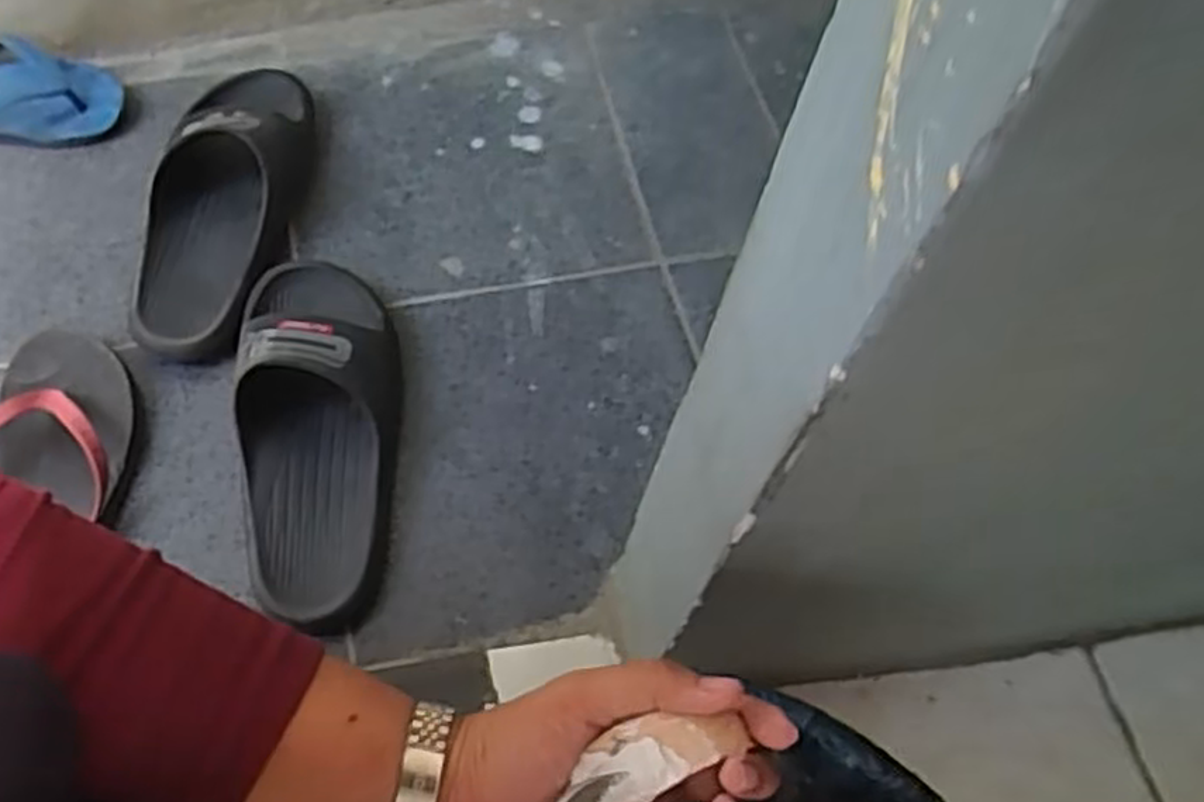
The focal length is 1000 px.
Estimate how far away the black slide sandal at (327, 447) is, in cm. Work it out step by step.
Opposite edges: (318, 260), (318, 636)
True size ≈ 26.9 cm
Size in pixels = 636 - 260 = 376 px
Distance from the camera = focal length · true size / size in pixels = 1000 · 26.9 / 376 = 71.5 cm
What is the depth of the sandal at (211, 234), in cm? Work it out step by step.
Opposite edges: (270, 69), (165, 359)
True size ≈ 24.8 cm
Size in pixels = √((270 - 165)² + (359 - 69)²) = 308 px
Distance from the camera = focal length · true size / size in pixels = 1000 · 24.8 / 308 = 80.5 cm
